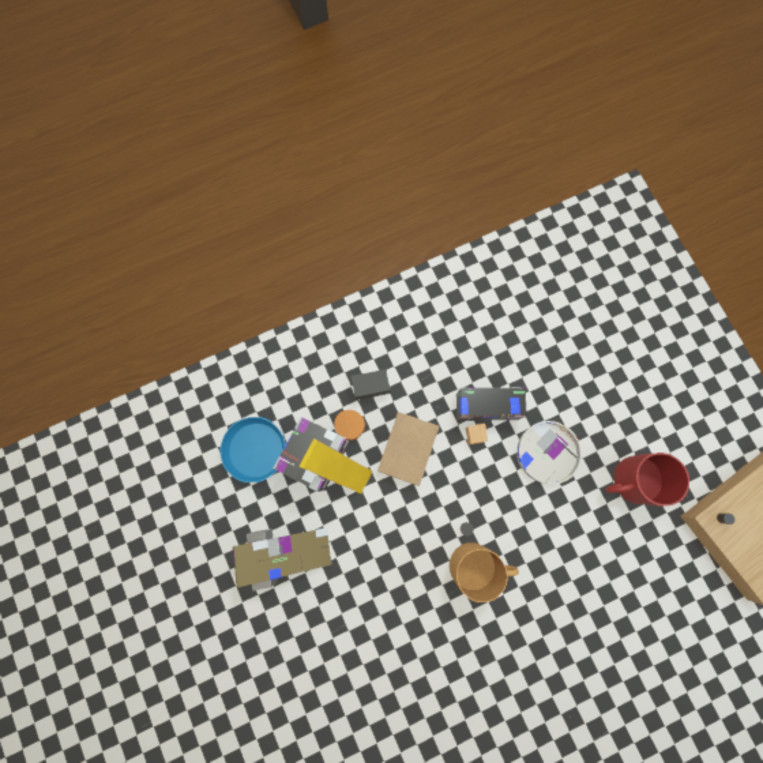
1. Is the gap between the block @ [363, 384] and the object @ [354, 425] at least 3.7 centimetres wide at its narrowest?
no
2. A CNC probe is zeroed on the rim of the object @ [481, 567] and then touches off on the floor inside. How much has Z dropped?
9.6 centimetres
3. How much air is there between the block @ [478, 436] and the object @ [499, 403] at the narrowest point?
0.9 centimetres
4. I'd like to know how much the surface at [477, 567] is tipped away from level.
0°
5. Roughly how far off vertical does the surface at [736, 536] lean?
90°
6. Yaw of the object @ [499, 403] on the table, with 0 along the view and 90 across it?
90°
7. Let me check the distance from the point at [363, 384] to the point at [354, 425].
7.8 centimetres
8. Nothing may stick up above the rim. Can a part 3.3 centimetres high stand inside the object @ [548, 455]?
no
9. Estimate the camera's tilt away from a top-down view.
11°
